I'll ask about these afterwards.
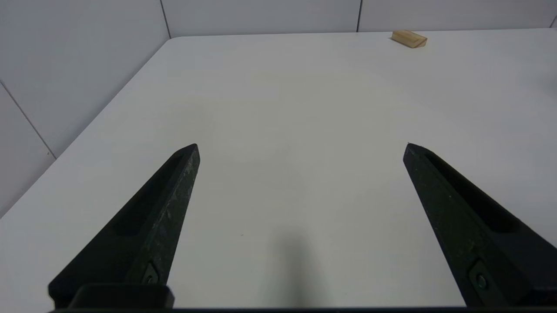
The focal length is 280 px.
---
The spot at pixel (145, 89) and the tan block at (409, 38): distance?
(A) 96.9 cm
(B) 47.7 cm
(B) 47.7 cm
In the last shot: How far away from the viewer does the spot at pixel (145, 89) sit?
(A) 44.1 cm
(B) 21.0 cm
(A) 44.1 cm
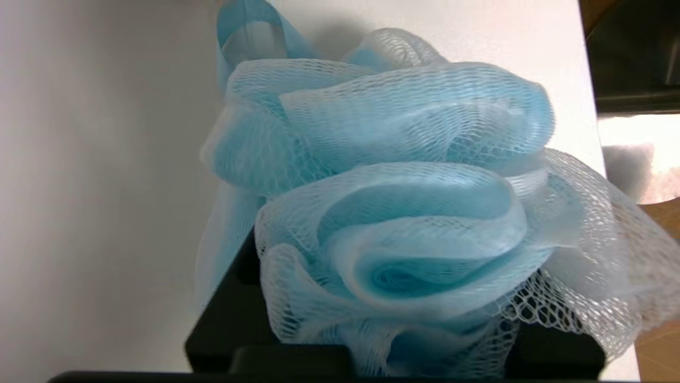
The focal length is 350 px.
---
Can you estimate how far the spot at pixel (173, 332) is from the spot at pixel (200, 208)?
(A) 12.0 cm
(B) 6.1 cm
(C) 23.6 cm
(B) 6.1 cm
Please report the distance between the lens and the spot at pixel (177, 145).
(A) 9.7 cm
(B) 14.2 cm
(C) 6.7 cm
(B) 14.2 cm
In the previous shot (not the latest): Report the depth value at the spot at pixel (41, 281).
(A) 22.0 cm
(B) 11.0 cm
(A) 22.0 cm
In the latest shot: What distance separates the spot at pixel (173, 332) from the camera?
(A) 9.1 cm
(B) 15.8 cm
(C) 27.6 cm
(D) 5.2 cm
(B) 15.8 cm
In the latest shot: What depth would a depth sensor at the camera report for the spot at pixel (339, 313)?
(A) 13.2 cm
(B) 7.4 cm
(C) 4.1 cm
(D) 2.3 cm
(B) 7.4 cm
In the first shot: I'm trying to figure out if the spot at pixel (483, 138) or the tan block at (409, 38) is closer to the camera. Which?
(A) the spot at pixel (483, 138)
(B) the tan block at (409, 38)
(A) the spot at pixel (483, 138)
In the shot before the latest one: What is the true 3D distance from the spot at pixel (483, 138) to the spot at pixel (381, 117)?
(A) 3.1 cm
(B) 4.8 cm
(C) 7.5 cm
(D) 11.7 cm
(D) 11.7 cm
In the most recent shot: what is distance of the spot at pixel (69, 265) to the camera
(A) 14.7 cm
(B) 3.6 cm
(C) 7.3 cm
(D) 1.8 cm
(A) 14.7 cm
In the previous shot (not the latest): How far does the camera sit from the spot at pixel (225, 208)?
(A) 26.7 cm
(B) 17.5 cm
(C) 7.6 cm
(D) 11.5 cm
(A) 26.7 cm
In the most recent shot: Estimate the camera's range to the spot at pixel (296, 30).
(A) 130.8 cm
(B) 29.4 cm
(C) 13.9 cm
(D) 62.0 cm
(C) 13.9 cm
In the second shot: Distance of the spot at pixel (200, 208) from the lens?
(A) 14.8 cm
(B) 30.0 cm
(A) 14.8 cm
